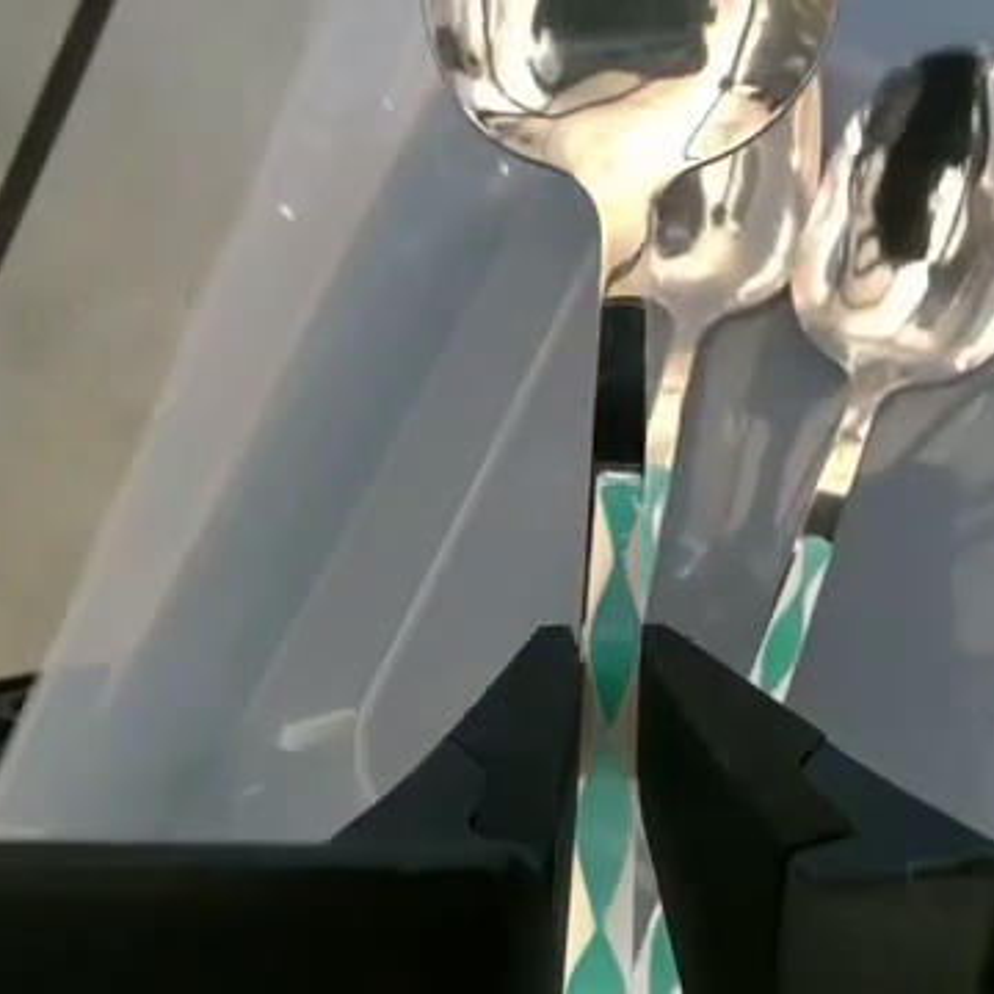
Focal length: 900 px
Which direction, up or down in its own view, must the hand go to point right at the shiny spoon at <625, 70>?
Judging by the wrist camera, the tool tip reaches alignment with the shiny spoon at <625, 70> by moving up.
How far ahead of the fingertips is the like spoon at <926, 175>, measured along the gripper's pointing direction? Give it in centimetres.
The forward distance from the fingertips along the gripper's axis to the like spoon at <926, 175> is 3.9 cm.
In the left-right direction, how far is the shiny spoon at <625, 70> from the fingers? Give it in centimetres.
The lateral shift required before the jaws line up with the shiny spoon at <625, 70> is 0.3 cm to the right.
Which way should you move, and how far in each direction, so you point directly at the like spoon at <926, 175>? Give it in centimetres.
The planar move that aligns the end effector with the like spoon at <926, 175> is 4.8 cm to the right and 5.6 cm up.
